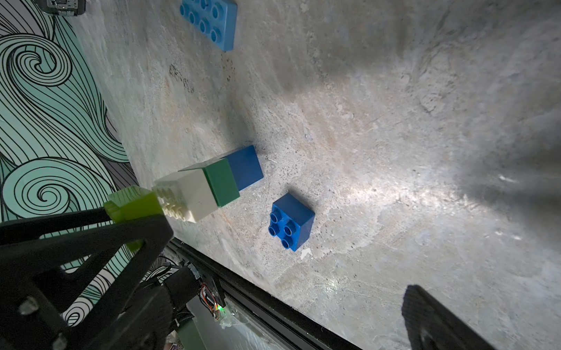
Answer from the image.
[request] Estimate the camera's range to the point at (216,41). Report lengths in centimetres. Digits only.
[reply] 18.6
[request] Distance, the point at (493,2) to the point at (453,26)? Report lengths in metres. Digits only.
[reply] 0.013
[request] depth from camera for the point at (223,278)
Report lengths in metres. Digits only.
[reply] 0.425
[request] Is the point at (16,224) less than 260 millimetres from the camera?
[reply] yes
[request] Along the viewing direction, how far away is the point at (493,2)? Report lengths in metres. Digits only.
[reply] 0.084
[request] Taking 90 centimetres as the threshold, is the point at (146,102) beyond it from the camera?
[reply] no
